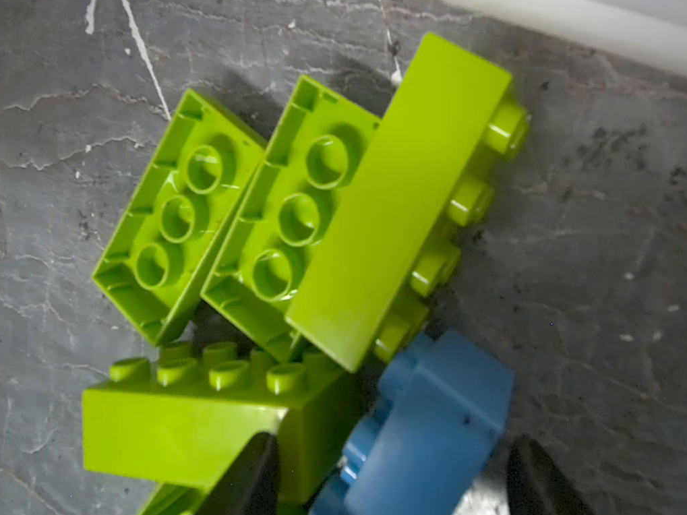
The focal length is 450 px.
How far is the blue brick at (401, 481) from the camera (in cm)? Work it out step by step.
True size ≈ 2.4 cm
Opposite edges: (345, 451), (455, 510)
Size in pixels = √((455 - 345)² + (510 - 451)²) = 125 px
Depth = focal length × true size / size in pixels = 450 × 2.4 / 125 = 8.6 cm
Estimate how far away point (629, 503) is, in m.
0.10
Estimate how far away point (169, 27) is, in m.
0.15
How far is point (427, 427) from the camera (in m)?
0.09
